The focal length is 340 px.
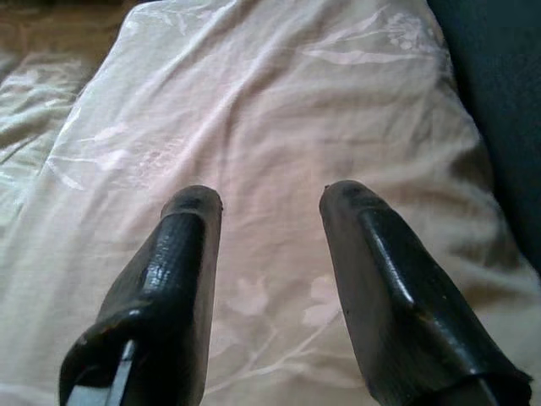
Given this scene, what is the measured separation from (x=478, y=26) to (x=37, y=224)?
1.385ft

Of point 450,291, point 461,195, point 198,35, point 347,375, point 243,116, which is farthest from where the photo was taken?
point 198,35

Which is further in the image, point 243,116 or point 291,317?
point 243,116

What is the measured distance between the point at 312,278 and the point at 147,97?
22.9cm

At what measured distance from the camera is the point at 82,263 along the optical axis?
0.23 metres

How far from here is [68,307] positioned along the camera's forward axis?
0.22 meters

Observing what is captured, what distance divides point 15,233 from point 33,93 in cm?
38.0

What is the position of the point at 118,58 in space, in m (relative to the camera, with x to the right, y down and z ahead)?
(-0.159, -0.151, 0.360)

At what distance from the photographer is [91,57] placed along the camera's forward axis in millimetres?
569

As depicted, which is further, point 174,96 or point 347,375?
point 174,96

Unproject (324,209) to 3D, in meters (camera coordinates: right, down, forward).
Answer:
(0.018, 0.003, 0.108)

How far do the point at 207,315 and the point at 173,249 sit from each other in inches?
0.66

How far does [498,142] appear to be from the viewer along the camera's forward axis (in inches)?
11.40

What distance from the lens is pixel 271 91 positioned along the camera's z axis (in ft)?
0.96

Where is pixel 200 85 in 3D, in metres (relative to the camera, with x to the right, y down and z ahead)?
(-0.062, -0.105, 0.311)

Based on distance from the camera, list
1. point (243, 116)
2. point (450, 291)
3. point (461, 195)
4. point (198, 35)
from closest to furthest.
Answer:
point (450, 291) < point (461, 195) < point (243, 116) < point (198, 35)

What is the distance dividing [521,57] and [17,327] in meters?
0.41

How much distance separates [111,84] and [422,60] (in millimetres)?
295

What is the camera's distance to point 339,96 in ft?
0.92

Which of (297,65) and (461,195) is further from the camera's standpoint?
(297,65)

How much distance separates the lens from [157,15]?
393 millimetres

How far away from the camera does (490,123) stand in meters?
0.30

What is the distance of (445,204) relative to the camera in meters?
0.23
